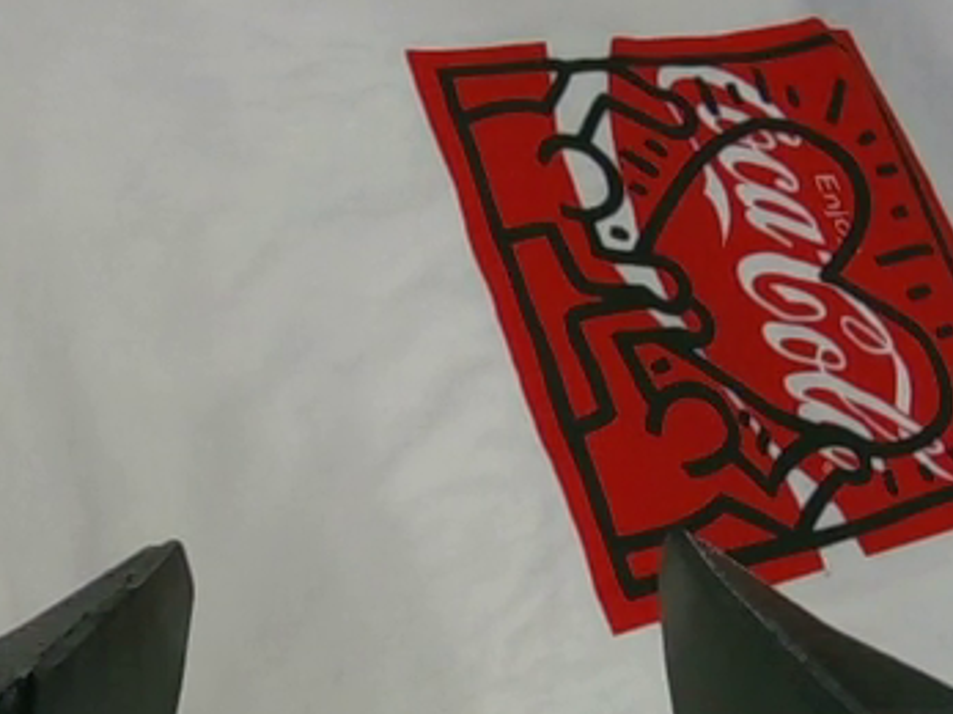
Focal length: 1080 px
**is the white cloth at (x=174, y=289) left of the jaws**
Yes.

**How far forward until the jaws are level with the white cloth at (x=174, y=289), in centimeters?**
20.3

